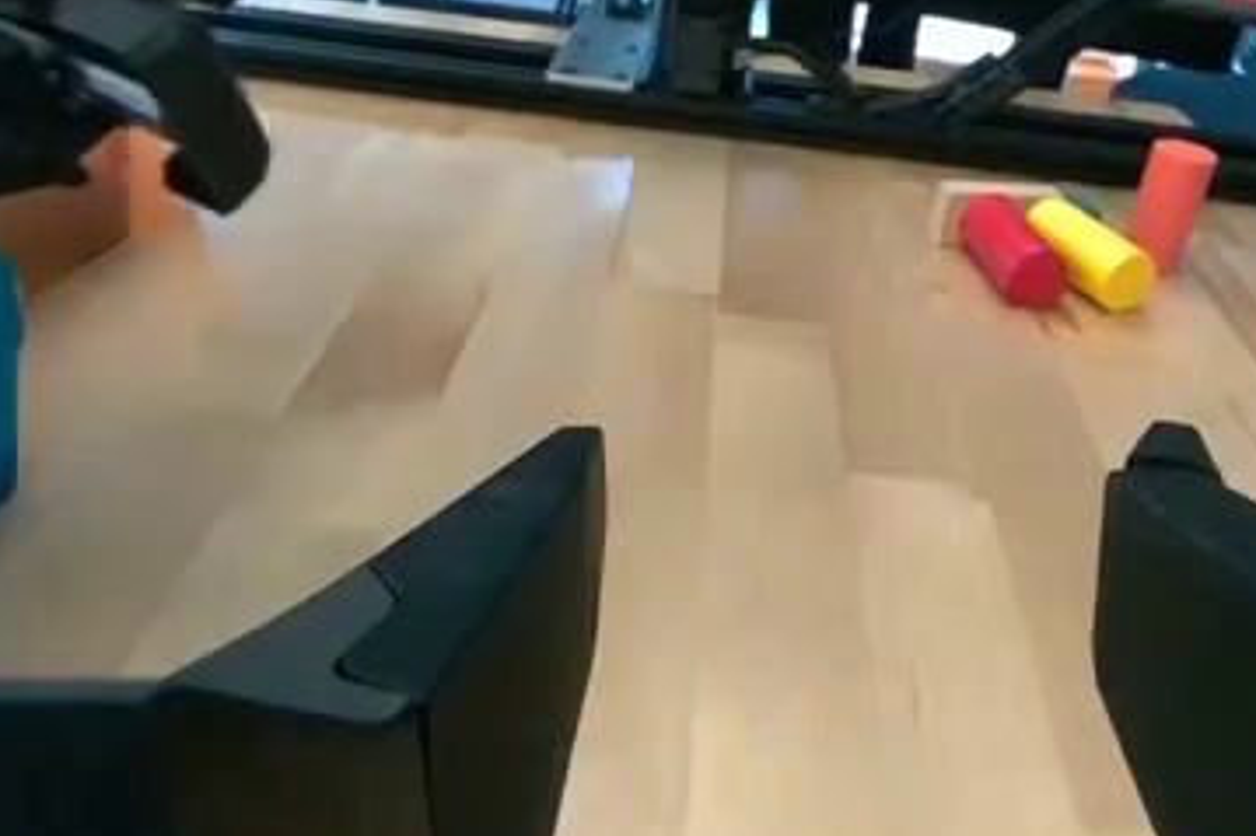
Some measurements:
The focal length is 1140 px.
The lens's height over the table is 22.8 cm.
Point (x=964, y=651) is 0.0 cm above the table.
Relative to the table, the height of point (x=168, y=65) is 13.8 cm.
